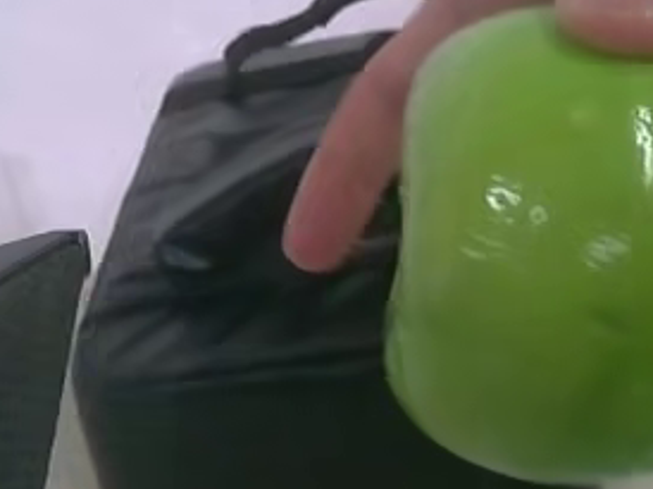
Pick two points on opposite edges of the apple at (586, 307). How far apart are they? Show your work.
True size ~ 6.0 cm
Opposite edges: (553, 482), (635, 60)
Apparent size = sqrt((635 - 553)**2 + (482 - 60)**2) = 430 px
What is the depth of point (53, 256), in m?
0.09
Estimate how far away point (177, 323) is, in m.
0.35
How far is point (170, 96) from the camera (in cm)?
60.1
